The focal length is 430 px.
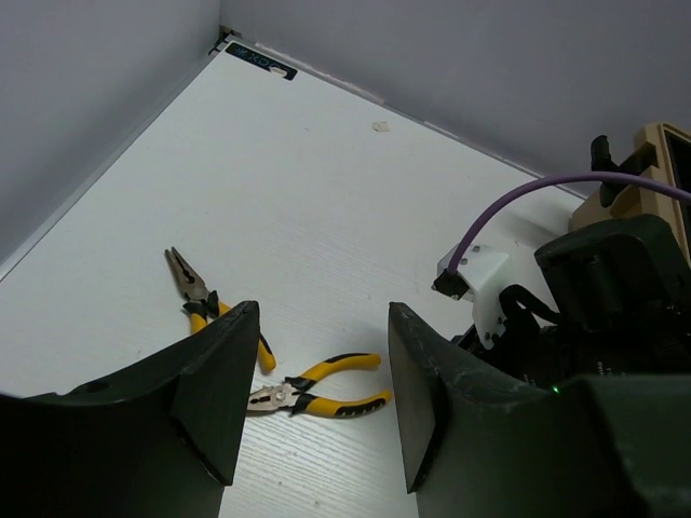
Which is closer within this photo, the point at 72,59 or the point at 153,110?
the point at 72,59

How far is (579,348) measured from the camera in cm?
27.5

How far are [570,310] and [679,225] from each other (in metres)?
0.257

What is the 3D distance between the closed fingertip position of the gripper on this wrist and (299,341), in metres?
0.281

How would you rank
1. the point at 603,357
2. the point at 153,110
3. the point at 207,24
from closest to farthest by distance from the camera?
the point at 603,357 → the point at 153,110 → the point at 207,24

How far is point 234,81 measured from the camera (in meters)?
0.614

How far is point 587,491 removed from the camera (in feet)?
0.113

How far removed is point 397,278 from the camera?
0.501m

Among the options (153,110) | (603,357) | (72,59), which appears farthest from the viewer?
(153,110)

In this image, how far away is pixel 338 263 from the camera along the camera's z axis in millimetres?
488

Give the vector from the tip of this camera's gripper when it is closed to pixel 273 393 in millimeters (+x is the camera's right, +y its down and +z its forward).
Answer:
(-52, 100, 230)

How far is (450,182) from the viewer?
0.628 meters

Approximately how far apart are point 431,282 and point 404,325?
40.9 cm

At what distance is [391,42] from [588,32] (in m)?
0.270

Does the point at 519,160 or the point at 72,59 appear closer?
the point at 72,59

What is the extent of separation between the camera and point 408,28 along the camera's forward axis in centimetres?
62.3

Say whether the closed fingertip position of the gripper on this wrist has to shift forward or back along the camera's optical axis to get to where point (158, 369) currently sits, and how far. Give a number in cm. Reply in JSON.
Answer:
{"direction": "back", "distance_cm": 6.3}

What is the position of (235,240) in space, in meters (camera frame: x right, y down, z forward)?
(-0.111, -0.025, 0.465)

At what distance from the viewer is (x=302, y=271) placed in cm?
46.8

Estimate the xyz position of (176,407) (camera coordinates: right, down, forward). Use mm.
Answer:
(-29, 26, 76)

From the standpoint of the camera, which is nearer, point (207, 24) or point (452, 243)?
point (452, 243)

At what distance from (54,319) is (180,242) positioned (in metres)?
0.134

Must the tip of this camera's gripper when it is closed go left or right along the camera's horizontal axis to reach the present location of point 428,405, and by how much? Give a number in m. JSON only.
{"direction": "right", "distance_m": 0.022}

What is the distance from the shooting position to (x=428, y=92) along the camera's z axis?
2.260ft

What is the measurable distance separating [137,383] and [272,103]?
0.594m

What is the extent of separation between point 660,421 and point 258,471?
14.41 inches

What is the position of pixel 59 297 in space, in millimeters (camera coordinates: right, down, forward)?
(-250, 31, 378)
